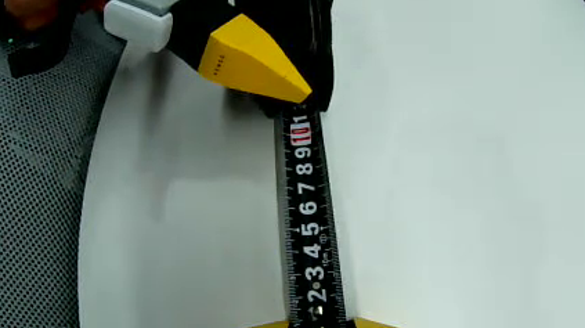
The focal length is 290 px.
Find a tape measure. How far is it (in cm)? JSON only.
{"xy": [316, 306], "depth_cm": 10.6}
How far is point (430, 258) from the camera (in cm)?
13.0
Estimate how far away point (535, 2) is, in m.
0.197
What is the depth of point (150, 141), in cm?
16.5
